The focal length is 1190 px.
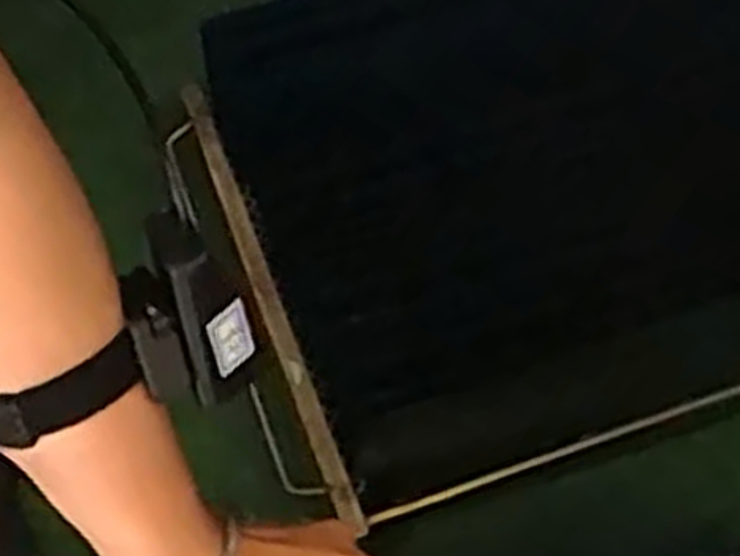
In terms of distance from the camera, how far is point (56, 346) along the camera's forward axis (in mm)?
380

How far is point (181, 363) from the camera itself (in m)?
0.410

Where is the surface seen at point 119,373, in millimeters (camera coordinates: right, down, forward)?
(-85, 32, 404)

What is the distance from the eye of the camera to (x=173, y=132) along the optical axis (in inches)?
41.28

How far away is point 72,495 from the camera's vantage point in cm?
42.3

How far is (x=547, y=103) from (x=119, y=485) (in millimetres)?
618

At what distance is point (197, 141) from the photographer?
102.8 centimetres

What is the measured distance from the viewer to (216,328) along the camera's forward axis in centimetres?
40.9

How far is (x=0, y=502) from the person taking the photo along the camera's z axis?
105.8cm

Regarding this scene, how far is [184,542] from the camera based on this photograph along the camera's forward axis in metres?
0.444

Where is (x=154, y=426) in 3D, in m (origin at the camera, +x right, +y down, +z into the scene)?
(-0.076, 0.052, 0.421)

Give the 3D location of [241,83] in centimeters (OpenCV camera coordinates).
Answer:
(-11.0, -16.6, 100.3)

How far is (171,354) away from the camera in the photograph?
40.8cm
